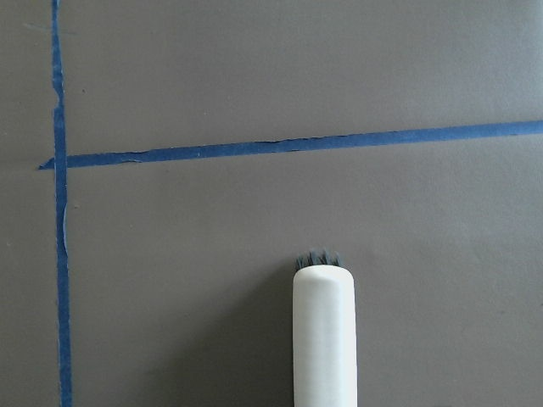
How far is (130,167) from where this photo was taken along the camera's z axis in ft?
1.047

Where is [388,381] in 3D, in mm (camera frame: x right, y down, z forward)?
(88, 137, 300)

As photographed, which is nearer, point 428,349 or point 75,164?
point 428,349

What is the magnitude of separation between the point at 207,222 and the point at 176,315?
77mm

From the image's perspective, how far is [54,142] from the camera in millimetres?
324

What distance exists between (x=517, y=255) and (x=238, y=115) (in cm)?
24.1

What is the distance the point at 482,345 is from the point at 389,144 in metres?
0.169

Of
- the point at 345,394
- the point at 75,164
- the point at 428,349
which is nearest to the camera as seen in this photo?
the point at 345,394

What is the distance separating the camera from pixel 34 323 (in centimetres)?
31.8

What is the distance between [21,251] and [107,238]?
0.073 metres

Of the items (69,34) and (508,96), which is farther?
(69,34)

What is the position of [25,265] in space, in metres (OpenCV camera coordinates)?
(-0.202, 0.052, 0.320)

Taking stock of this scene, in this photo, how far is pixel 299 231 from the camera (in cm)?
30.9

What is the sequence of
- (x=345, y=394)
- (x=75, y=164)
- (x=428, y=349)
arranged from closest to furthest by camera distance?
(x=345, y=394) < (x=428, y=349) < (x=75, y=164)

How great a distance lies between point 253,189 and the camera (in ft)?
1.025

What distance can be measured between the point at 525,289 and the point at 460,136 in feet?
0.415

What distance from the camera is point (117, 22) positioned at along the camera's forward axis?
0.325 metres

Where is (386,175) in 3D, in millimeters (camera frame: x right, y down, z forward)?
(89, -21, 307)

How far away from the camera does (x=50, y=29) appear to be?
328 mm

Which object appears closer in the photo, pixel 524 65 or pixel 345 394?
pixel 345 394

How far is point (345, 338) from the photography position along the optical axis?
247mm

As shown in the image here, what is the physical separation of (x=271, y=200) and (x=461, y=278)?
0.520ft

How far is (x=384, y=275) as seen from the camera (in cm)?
30.4
